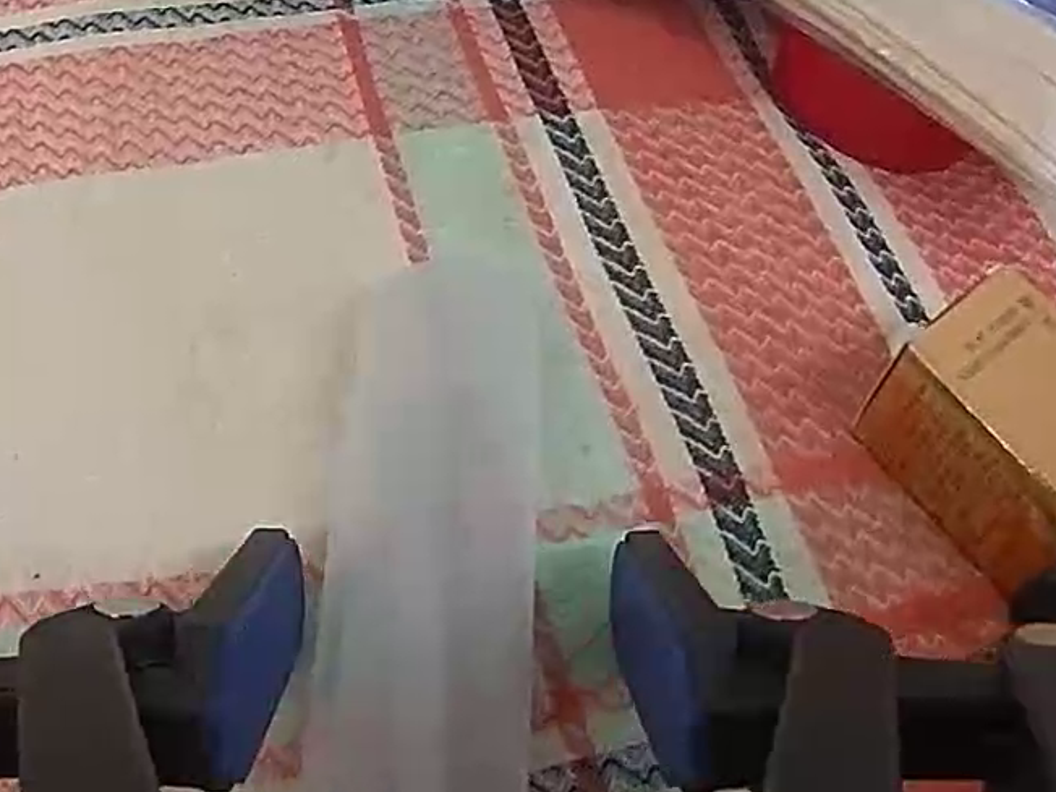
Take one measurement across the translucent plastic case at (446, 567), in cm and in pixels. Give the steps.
Real size ≈ 2.7 cm
Edges: (325, 561), (537, 572)
Size in the image = √((537 − 325)² + (572 − 561)²) = 212 px
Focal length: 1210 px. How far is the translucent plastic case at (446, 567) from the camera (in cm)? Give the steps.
Distance = focal length × real size ÷ size in the image = 1210 × 2.7 ÷ 212 = 15.4 cm
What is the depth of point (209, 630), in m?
0.107
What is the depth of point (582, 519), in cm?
17.2
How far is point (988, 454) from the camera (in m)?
0.163
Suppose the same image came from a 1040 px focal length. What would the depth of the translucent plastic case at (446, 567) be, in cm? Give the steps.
Distance = focal length × real size ÷ size in the image = 1040 × 2.7 ÷ 212 = 13.2 cm
